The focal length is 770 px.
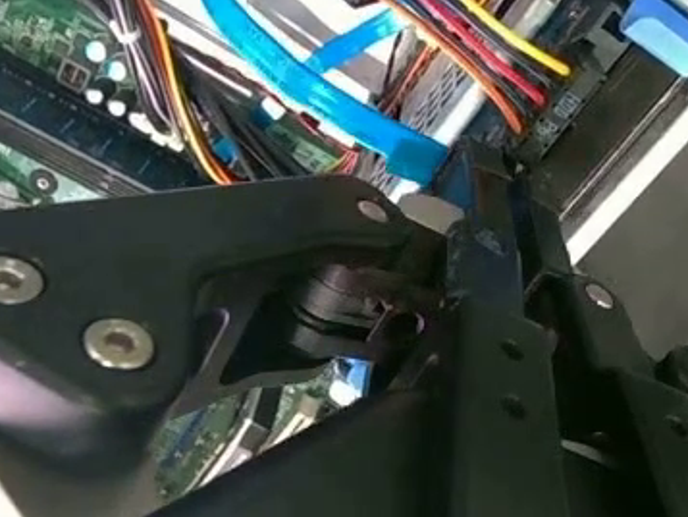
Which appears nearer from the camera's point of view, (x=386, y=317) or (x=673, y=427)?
(x=673, y=427)

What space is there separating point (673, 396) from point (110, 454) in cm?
6.7

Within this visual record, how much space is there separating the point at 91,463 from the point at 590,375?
6.5 cm

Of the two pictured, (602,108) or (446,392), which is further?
(602,108)

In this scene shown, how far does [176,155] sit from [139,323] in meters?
0.250

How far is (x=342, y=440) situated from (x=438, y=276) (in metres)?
0.041

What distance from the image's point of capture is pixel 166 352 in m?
0.075

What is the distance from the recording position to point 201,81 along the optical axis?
258 mm

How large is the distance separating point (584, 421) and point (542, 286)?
3.0cm

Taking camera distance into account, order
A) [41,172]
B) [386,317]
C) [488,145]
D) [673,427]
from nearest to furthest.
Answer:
[673,427] → [386,317] → [488,145] → [41,172]

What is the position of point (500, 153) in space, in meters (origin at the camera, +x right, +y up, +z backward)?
(0.031, 0.021, -0.151)

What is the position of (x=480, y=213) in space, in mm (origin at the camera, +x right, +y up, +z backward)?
(22, 7, -123)

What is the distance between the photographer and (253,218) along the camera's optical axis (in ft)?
0.323

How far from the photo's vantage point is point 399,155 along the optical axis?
15.3 centimetres

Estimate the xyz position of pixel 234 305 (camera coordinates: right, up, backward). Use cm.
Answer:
(-1.3, -0.6, -9.6)

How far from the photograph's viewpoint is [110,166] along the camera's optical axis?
0.304m

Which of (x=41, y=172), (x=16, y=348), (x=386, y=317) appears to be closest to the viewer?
(x=16, y=348)

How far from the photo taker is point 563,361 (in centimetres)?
11.2

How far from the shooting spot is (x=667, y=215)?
0.253 metres

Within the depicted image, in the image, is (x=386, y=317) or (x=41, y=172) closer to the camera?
(x=386, y=317)

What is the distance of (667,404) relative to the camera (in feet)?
0.303

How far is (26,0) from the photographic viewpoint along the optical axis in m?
0.300

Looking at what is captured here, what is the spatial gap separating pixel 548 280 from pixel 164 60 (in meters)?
0.167
